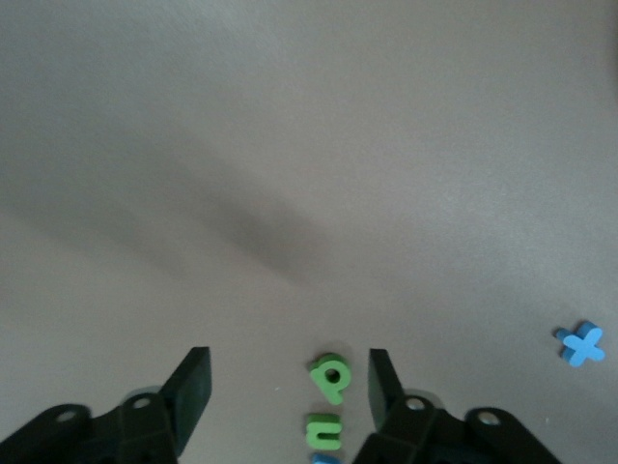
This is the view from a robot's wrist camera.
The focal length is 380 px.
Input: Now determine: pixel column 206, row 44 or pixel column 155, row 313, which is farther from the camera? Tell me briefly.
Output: Probably pixel column 155, row 313.
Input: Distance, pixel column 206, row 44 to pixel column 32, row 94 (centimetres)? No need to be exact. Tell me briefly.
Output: Somewhere around 11 cm.
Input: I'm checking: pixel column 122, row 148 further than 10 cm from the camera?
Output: yes
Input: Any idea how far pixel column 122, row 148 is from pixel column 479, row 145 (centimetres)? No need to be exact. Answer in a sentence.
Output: It comes to 21 cm.
